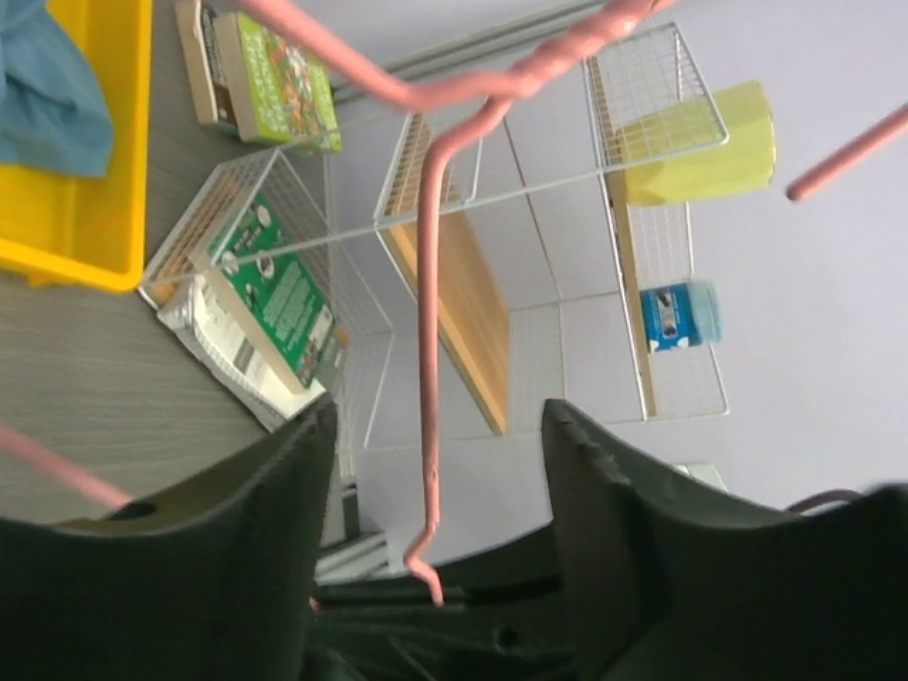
To slide the yellow tray seen at (71,230) toward the centre of the photo, which side of it should I push, right or left?
Left

With pixel x increasing to the right, is the brighter blue garment seen at (54,117)'s x-coordinate minus the image centre's x negative or positive?
Negative

